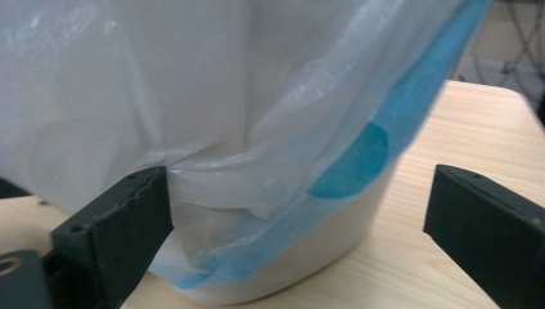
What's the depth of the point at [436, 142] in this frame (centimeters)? About 31.2 cm.
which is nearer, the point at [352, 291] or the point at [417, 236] The point at [352, 291].
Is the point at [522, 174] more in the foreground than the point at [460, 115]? Yep.
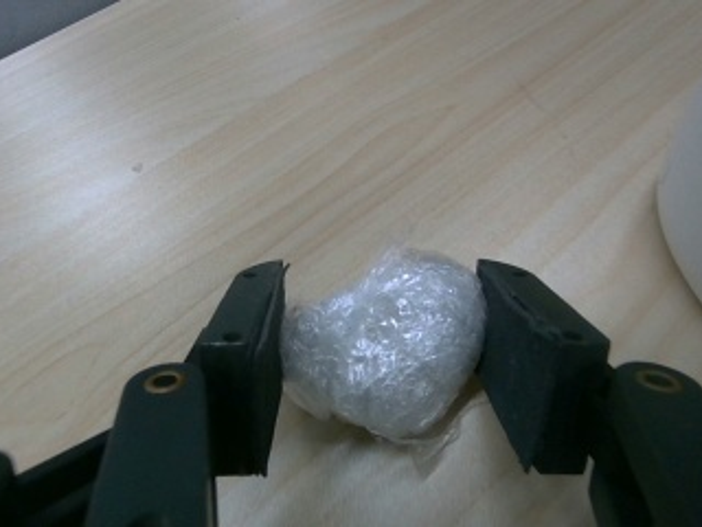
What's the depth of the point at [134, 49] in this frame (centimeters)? About 20.1 cm.
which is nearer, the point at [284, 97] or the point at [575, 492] The point at [575, 492].
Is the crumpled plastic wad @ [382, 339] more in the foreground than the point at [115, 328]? Yep.
